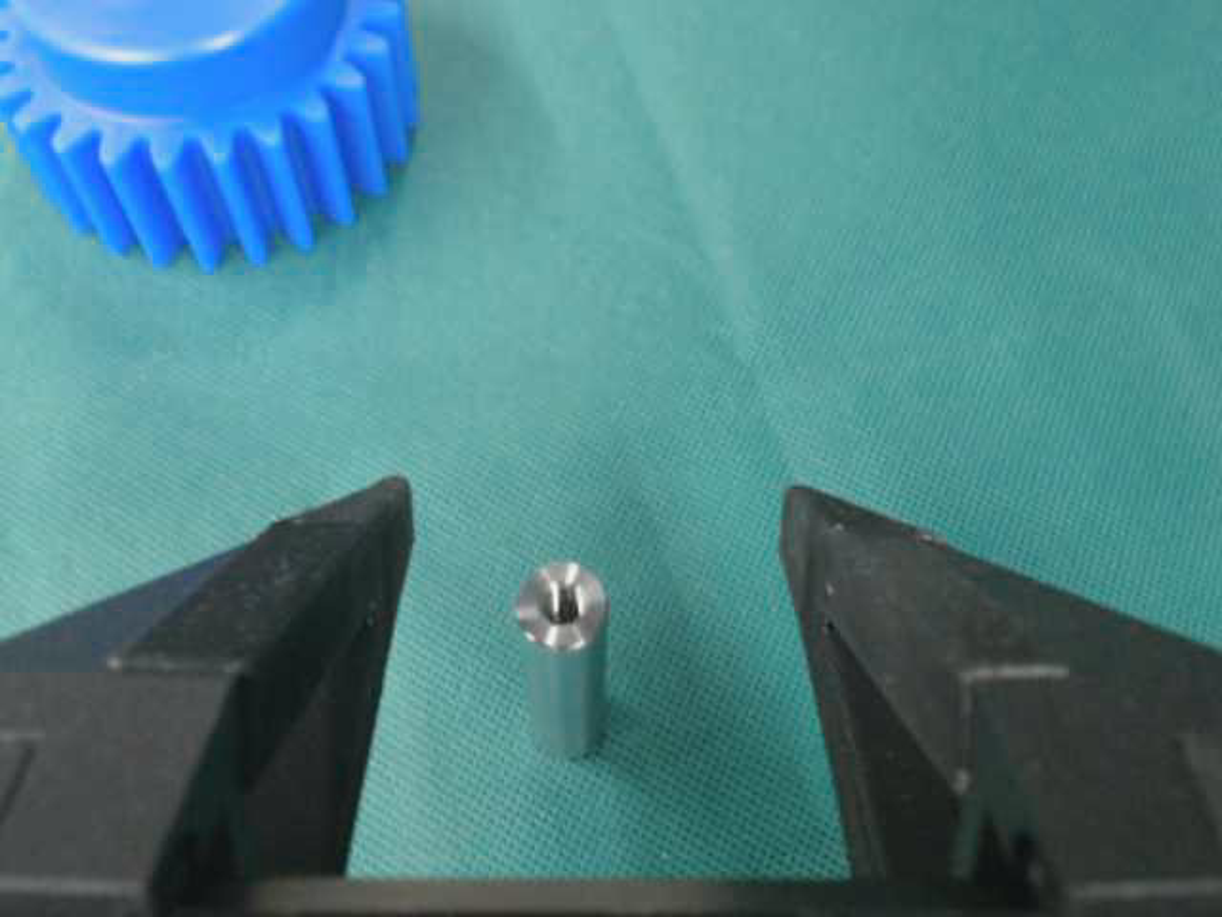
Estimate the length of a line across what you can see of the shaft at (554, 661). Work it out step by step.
Physical span: about 1.1 cm
Opposite edges: (526, 661), (606, 661)
Span in pixels = 606 - 526 = 80 px
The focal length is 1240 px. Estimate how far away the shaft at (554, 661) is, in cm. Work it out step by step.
Distance = focal length * physical span / span in pixels = 1240 * 1.1 / 80 = 17.1 cm
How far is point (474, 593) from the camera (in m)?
0.210
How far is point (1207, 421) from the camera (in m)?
0.228
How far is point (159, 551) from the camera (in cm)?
21.3
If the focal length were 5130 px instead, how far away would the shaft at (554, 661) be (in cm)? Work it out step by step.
Distance = focal length * physical span / span in pixels = 5130 * 1.1 / 80 = 70.5 cm
